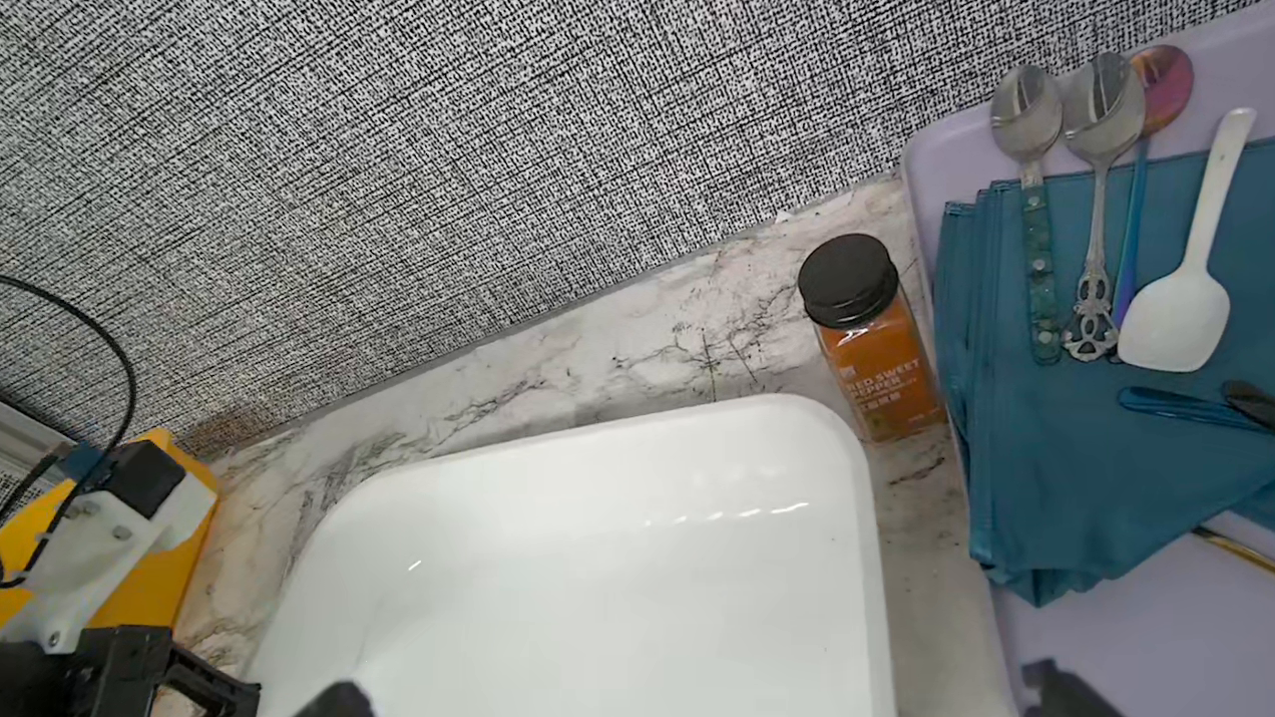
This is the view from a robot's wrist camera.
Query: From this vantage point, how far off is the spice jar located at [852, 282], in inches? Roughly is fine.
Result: 12 in
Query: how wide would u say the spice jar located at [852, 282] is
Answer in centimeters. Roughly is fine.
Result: 4 cm
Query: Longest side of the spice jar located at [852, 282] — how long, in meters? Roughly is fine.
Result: 0.11 m
